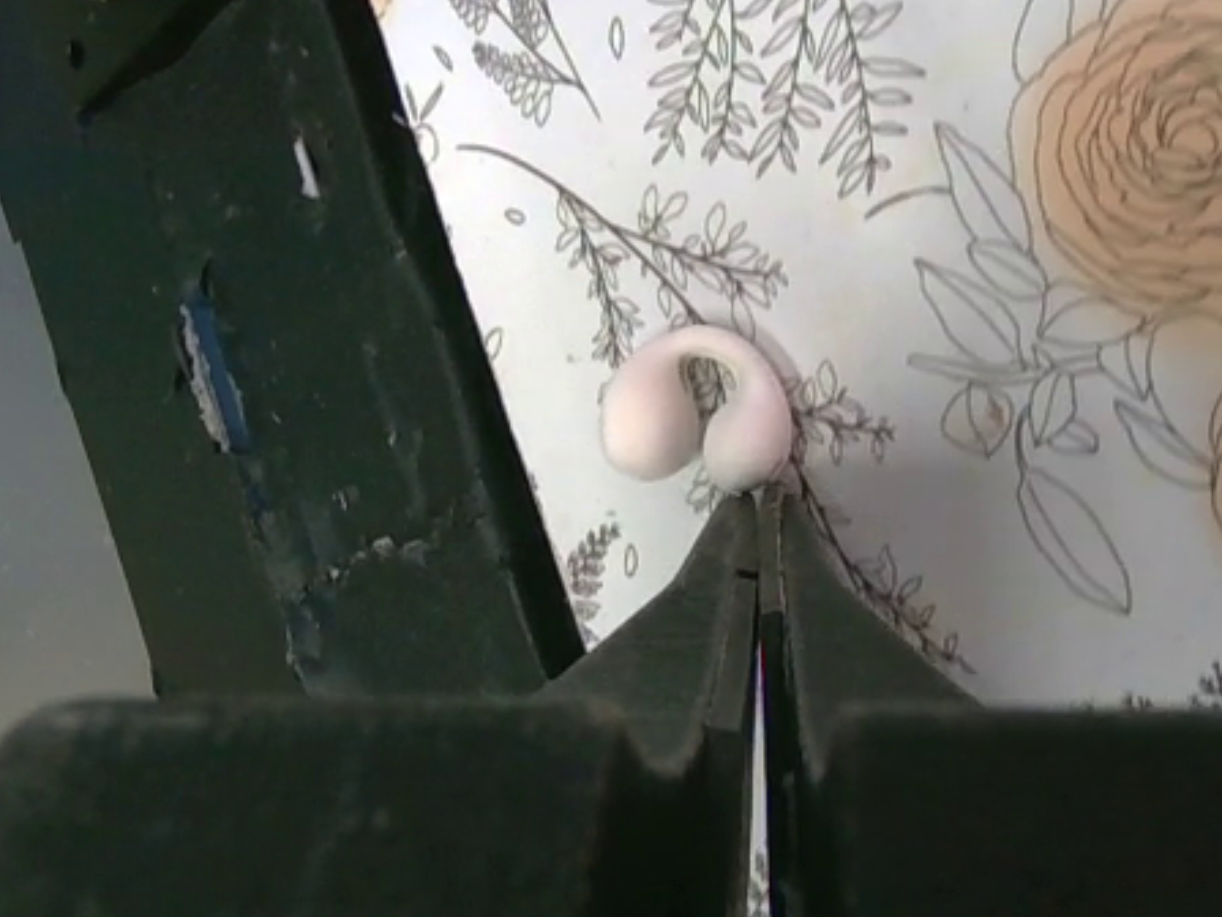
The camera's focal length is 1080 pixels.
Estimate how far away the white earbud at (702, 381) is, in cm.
16.2
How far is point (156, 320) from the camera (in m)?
0.229
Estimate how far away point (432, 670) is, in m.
0.200
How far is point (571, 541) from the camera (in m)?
0.175
